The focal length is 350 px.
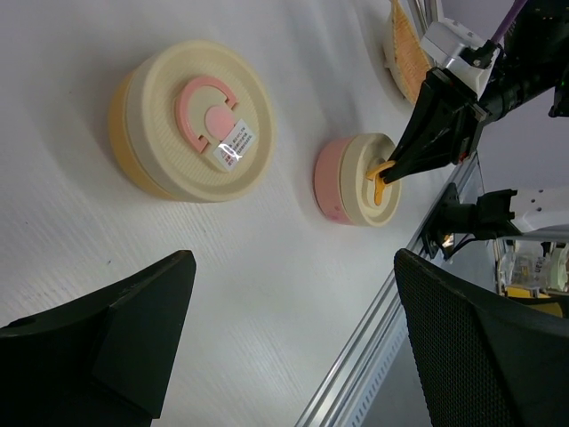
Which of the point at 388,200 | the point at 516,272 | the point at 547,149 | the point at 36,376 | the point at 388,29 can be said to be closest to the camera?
the point at 36,376

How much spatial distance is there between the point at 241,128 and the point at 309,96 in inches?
7.44

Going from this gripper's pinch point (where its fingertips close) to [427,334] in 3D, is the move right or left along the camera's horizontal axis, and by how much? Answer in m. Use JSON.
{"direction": "right", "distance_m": 0.044}

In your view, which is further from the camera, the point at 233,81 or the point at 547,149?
the point at 547,149

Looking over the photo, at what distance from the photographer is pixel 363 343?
0.526m

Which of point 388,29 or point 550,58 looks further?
point 388,29

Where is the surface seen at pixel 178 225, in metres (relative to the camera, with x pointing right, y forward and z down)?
(-0.096, 0.301, 0.010)

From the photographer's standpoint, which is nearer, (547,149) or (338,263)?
(338,263)

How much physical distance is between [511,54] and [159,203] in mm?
376

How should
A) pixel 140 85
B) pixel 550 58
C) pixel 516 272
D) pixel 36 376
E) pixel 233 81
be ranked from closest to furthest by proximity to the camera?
pixel 36 376 → pixel 140 85 → pixel 233 81 → pixel 550 58 → pixel 516 272

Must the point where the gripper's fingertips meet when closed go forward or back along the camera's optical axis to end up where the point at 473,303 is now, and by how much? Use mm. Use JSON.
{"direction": "back", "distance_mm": 63}

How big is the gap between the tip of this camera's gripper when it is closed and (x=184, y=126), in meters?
0.133

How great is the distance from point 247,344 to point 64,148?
0.810 feet

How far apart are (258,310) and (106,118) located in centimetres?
23.3

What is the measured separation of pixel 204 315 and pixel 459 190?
2.381 ft

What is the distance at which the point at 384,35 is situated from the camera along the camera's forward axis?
53.0 centimetres

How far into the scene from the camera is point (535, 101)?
78.7 cm

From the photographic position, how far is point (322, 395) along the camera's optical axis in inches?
17.92

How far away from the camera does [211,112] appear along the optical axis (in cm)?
24.6

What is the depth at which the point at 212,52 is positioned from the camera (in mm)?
249

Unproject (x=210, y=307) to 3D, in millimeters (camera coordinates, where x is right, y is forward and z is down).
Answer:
(-74, 327, 88)

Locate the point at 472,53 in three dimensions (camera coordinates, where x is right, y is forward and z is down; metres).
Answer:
(0.157, 0.295, -0.137)

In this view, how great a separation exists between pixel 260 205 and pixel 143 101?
0.180 meters

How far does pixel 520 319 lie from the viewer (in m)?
0.075

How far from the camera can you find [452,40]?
0.976 ft

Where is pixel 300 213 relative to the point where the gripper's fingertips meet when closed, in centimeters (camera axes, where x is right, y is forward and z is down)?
(1.2, 26.8, -1.9)

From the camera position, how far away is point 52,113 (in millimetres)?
232
